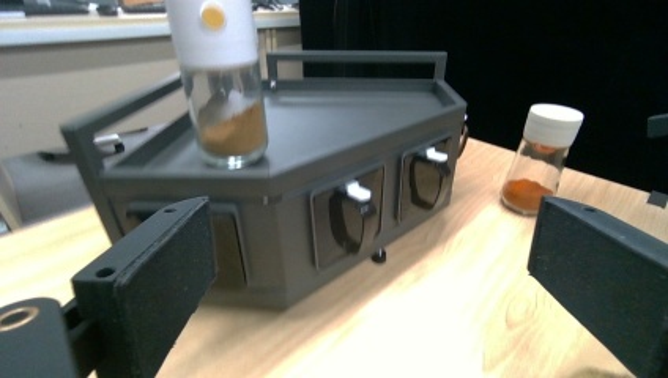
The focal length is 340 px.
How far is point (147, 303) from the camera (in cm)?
6.5
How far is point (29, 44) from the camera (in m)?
1.157
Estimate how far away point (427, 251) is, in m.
0.366
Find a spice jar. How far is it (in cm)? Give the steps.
Pixel: (553, 123)
Edge pixels: (521, 213), (559, 106)
Size in the image = sqrt((559 - 521)^2 + (213 - 106)^2) = 114 px
Actual size ≈ 12.9 cm
Distance from the camera = focal length * actual size / size in the image = 340 * 12.9 / 114 = 38.5 cm
